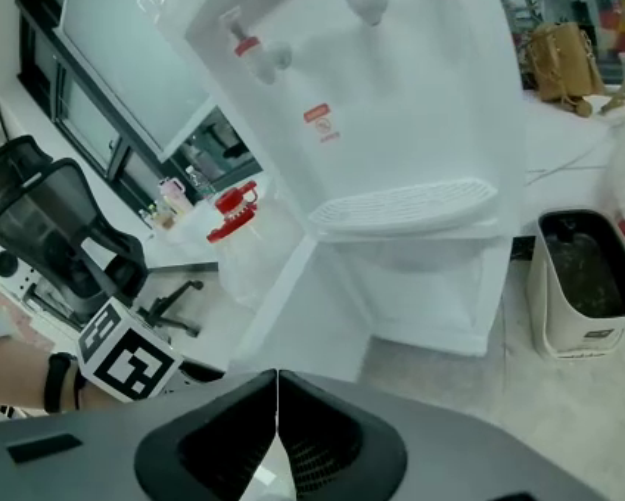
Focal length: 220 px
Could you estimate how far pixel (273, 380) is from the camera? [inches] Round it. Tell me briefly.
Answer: Close to 4 inches.
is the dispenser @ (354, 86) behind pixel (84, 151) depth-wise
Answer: Nope
